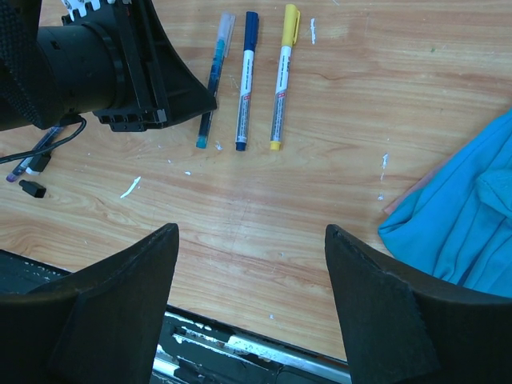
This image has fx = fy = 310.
Measured left/right from the fingertips, the teal cloth at (464, 224) sits one hundred sixty millimetres right.
In the pointing direction, the distance still to close between the jaws and the small black cap at (32, 188) is one hundred sixty millimetres.
Only counting the approach direction, the teal cloth at (464, 224) is forward of the fingertip plane by forty-five millimetres.
